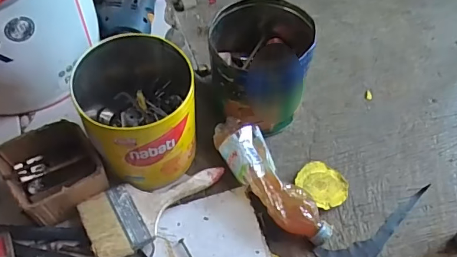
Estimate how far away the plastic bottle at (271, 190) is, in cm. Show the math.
Endpoints: (224, 122), (317, 245)
Physical size: about 22.5 cm
Apparent size = sqrt((317 - 224)^2 + (245 - 122)^2) = 154 px
Focal length: about 420 px
Distance = focal length * physical size / apparent size = 420 * 22.5 / 154 = 61.4 cm
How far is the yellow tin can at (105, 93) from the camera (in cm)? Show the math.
Endpoints: (133, 32), (134, 186)
Physical size: about 21.5 cm
Apparent size = sqrt((134 - 133)^2 + (186 - 32)^2) = 154 px
Distance = focal length * physical size / apparent size = 420 * 21.5 / 154 = 58.6 cm
